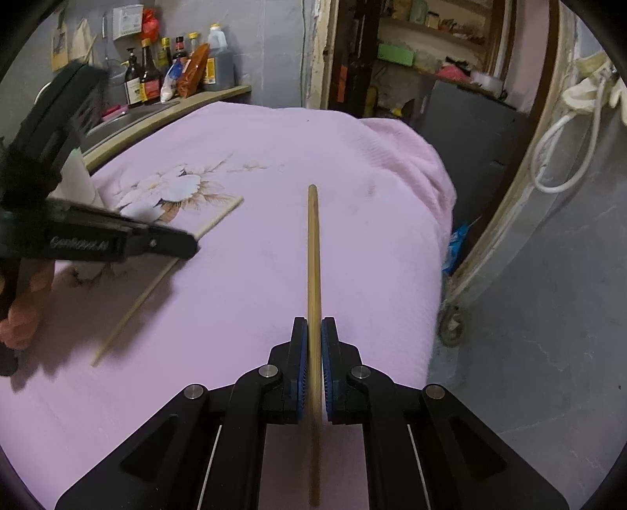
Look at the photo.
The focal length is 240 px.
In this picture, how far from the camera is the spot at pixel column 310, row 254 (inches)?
roughly 6.1 in
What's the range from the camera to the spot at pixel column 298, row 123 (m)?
roughly 0.322 m
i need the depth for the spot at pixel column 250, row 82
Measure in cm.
roughly 62.2 cm
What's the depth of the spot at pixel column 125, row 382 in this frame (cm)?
roughly 9.7 cm
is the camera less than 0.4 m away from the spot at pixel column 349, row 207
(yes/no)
yes
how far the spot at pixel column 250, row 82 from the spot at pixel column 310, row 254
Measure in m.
roughly 0.779 m
